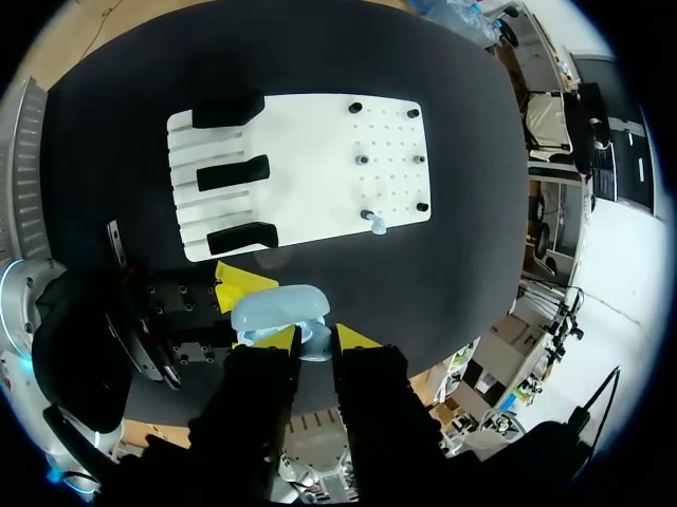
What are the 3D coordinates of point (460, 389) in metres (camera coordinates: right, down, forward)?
(1.277, 1.349, 1.496)

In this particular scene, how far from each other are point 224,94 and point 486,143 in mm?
405

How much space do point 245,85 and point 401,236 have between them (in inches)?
10.12

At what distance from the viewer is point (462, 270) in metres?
0.334

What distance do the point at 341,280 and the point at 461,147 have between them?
0.891 feet

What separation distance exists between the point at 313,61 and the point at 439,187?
0.230 metres

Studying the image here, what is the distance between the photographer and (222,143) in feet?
0.601

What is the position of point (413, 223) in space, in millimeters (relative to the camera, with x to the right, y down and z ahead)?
(115, -30, 276)

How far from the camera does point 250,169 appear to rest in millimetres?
176

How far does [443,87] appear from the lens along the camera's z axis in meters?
0.240

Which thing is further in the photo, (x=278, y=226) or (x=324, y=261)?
(x=324, y=261)

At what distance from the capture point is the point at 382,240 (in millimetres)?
269

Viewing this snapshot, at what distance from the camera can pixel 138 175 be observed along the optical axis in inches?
6.52

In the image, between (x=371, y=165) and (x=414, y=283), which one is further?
(x=414, y=283)

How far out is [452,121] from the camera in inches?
10.14

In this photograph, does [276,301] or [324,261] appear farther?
[324,261]

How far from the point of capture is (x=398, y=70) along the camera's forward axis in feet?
0.707

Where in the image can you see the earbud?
(314, 346)
